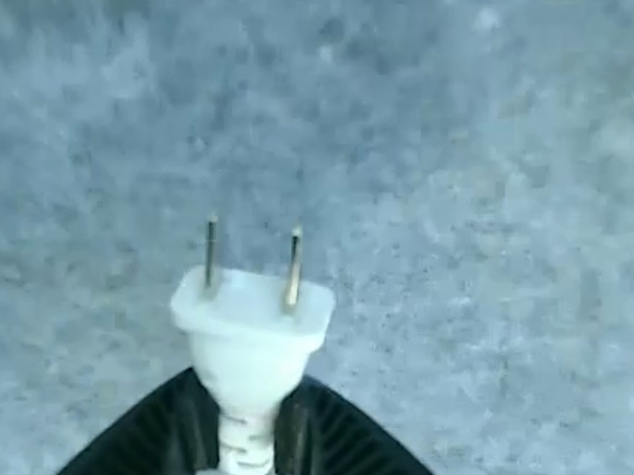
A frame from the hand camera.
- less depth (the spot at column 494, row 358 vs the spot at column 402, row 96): spot at column 402, row 96
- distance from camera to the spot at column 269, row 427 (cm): 11.8
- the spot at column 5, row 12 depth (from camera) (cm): 12.0
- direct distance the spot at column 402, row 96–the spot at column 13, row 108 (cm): 7.4
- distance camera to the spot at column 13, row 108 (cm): 12.7
